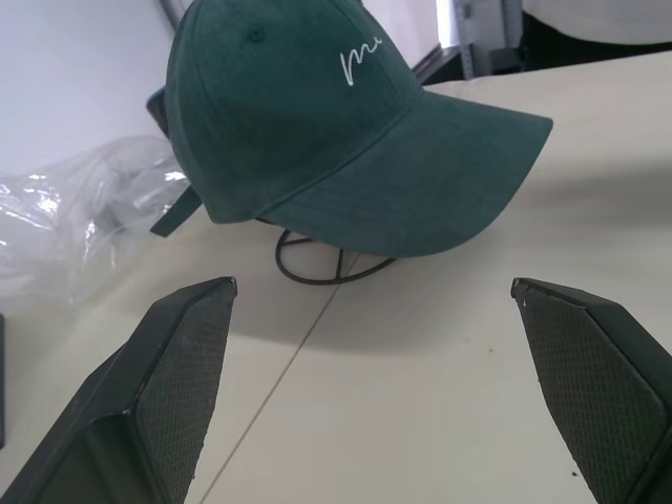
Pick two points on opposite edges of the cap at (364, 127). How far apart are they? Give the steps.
True span ≈ 23.1 cm
Edges: (167, 85), (532, 163)
Span in the image = √((532 − 167)² + (163 − 85)²) = 373 px
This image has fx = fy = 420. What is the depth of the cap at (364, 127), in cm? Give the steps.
Depth = focal length × true span ÷ span in the image = 420 × 23.1 ÷ 373 = 26.0 cm
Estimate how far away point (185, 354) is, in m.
0.071
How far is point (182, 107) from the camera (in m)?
0.247
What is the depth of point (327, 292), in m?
0.311
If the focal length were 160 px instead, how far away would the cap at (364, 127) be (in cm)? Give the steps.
Depth = focal length × true span ÷ span in the image = 160 × 23.1 ÷ 373 = 9.9 cm
